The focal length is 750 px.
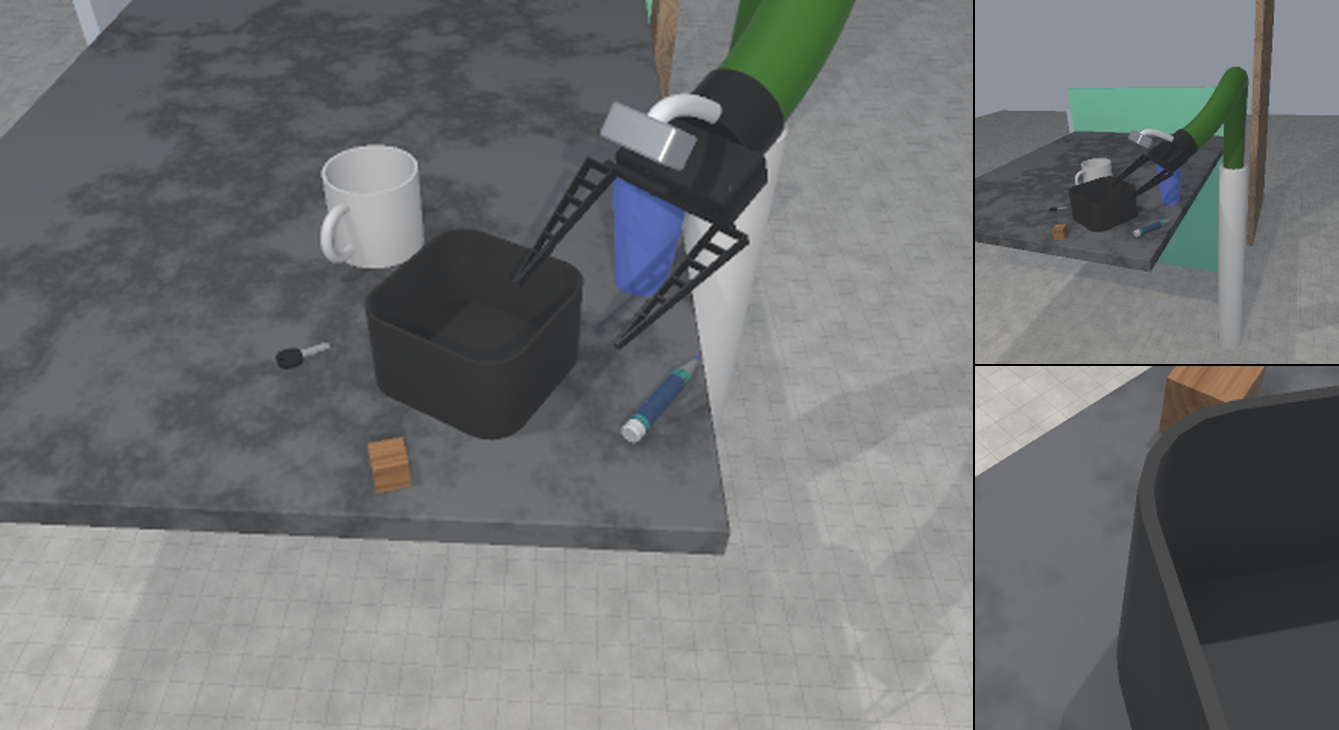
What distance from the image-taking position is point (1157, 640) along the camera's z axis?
0.15 m

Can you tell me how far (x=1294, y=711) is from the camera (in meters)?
0.21

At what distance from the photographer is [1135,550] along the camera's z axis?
0.16m

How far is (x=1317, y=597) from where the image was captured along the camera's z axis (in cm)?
23.2

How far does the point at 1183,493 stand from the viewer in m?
0.19

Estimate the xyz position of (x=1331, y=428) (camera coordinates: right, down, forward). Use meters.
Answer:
(0.041, -0.028, 0.185)

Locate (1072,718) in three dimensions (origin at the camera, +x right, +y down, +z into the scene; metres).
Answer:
(-0.023, 0.047, 0.205)

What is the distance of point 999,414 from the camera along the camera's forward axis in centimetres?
121.8

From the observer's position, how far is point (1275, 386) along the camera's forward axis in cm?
28.8

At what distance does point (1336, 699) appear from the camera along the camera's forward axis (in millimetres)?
213

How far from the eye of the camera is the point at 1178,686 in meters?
0.14
